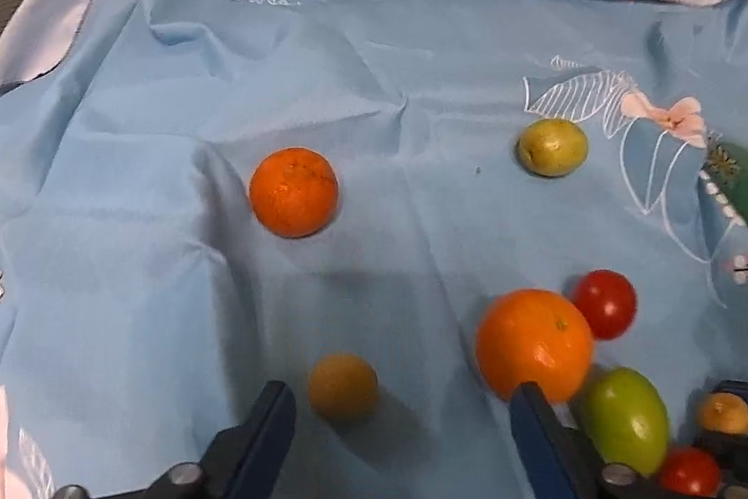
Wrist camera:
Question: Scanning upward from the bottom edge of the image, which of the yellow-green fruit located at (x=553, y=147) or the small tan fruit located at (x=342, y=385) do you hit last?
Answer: the yellow-green fruit

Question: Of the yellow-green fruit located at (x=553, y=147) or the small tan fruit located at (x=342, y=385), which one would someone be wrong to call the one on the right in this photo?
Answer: the small tan fruit

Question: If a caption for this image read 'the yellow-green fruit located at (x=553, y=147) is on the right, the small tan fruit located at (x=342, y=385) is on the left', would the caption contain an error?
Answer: no

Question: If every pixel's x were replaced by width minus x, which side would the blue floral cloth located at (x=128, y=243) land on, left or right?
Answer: right

